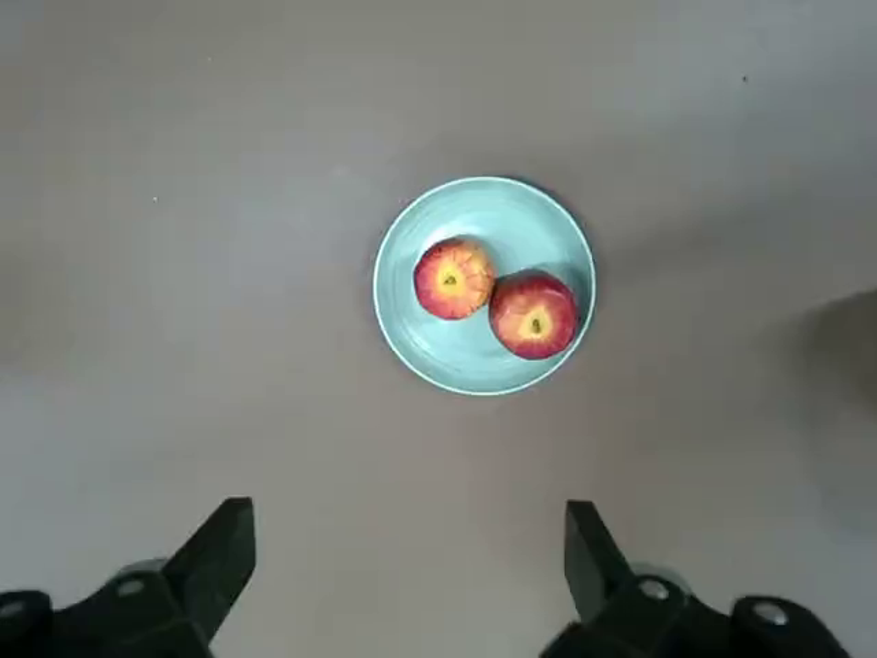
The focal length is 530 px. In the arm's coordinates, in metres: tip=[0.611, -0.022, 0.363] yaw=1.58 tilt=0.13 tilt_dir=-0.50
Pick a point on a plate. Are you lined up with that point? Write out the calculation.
Plate: pixel (418, 351)
Spot straight below the gripper: (460, 312)
Error right in the image ≈ -0.041 m
Error up in the image ≈ -0.050 m
Image right, in the arm's axes = (cos(yaw), sin(yaw)) = (cos(1.58), sin(1.58)) = (-0.009, 1.000)
Image up, in the arm's axes = (-sin(yaw), cos(yaw)) = (-1.000, -0.009)
Move = error right × image right + error up × image up = -0.041 × (-0.009, 1.000) + (-0.050) × (-1.000, -0.009) = (0.050, -0.041) m
New position = tip + move = (0.611, -0.022) + (0.050, -0.041) = (0.661, -0.063) m
Length of the move = √(0.050² + (-0.041)²) = 0.065 m
Lined up (within 0.02 m)? 0.065 ≥ 0.02, so no
